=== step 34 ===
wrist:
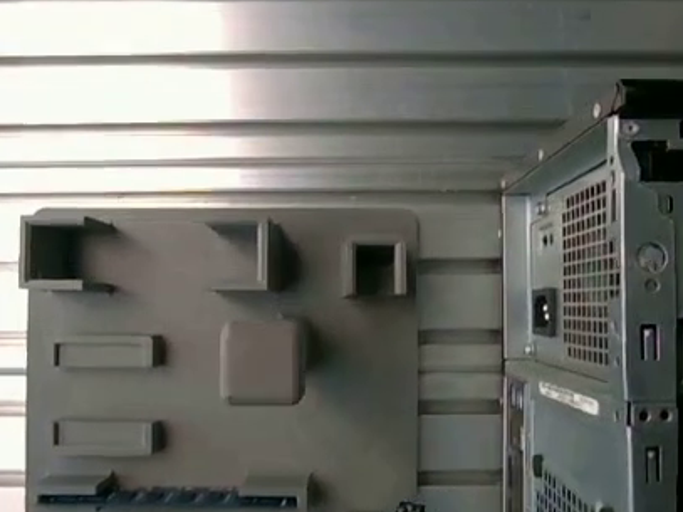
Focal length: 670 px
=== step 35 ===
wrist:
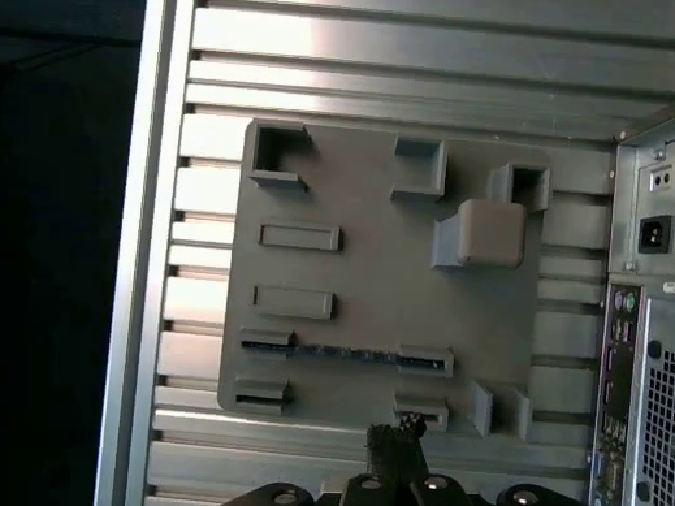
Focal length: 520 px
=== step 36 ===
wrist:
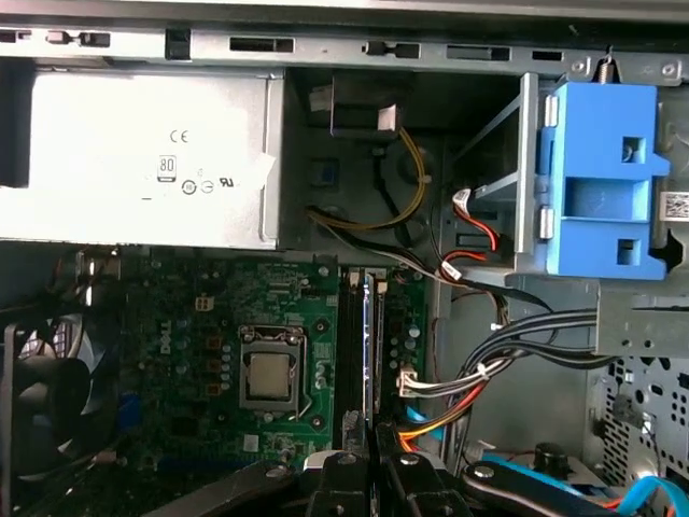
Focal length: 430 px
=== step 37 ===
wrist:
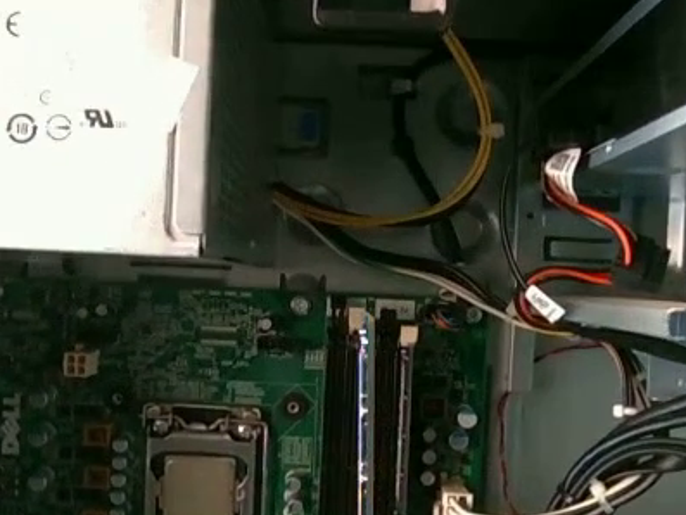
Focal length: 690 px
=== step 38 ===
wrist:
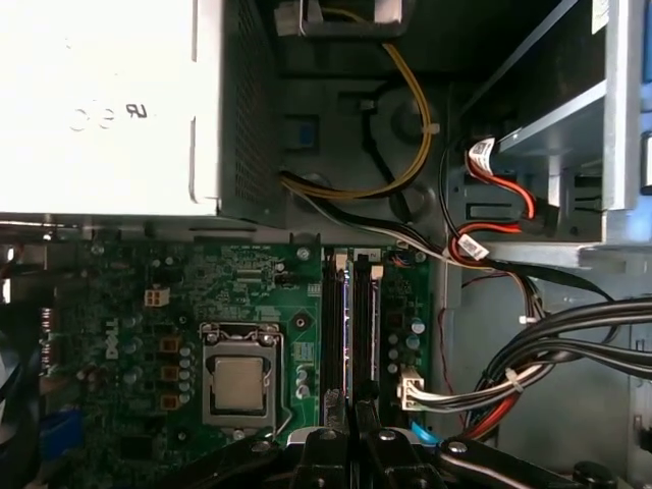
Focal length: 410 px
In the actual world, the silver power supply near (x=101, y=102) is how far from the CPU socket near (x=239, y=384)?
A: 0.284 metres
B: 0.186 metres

B

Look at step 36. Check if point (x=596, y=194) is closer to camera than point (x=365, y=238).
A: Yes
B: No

A

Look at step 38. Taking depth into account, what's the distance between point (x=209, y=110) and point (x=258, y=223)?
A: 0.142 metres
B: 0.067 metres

B

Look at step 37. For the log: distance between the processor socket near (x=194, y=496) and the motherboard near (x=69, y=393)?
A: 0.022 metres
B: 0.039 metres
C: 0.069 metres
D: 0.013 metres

C

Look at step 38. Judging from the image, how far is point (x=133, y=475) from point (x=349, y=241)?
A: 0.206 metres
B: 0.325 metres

A

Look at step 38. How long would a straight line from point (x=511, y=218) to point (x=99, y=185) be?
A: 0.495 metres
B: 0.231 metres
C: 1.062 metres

B

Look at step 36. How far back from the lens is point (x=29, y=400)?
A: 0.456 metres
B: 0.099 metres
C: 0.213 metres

C

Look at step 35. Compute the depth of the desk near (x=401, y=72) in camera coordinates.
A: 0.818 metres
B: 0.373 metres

B

